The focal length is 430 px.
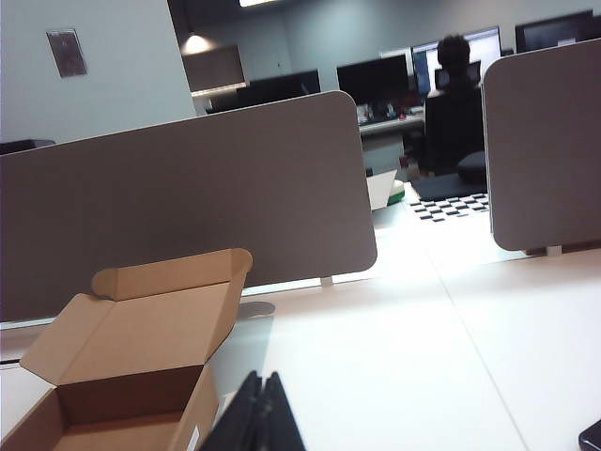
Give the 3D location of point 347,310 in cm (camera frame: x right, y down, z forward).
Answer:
(6.9, 14.2, 70.0)

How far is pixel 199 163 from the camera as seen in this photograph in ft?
2.397

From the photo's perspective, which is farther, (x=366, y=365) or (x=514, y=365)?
(x=366, y=365)

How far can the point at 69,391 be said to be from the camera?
1.761ft

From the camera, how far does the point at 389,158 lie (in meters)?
3.976

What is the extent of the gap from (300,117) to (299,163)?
74 mm

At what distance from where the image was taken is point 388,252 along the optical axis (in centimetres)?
90.6

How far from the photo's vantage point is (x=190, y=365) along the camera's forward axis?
52.2 cm

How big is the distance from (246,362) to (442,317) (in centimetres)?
29.3

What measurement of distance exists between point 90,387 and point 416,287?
0.506 meters

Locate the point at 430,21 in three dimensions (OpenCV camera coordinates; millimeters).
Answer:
(1176, -1915, 4052)

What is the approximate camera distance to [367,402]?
0.491 meters

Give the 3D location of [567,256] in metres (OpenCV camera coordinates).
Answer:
(0.446, 0.056, 0.732)

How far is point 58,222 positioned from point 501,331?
76.0 cm

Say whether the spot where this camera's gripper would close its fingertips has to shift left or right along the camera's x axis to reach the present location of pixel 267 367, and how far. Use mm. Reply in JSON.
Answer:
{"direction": "left", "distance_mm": 45}

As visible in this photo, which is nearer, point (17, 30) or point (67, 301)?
point (67, 301)

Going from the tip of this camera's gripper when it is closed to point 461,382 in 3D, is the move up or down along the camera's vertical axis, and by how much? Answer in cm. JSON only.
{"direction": "down", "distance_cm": 14.5}

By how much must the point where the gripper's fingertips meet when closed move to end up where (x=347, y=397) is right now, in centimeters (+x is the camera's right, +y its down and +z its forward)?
(5.8, 16.7, 40.8)

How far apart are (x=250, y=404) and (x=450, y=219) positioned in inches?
39.67

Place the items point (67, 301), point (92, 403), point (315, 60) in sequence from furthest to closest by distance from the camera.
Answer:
point (315, 60)
point (67, 301)
point (92, 403)

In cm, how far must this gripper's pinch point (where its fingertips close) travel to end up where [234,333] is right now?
62.8

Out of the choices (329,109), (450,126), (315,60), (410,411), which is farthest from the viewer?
(315,60)

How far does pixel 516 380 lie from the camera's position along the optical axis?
1.577 ft

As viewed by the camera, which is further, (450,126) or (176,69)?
(450,126)

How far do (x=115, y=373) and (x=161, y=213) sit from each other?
31.0cm

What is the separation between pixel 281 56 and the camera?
4275 millimetres

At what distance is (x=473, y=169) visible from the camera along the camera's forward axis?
4.023 ft
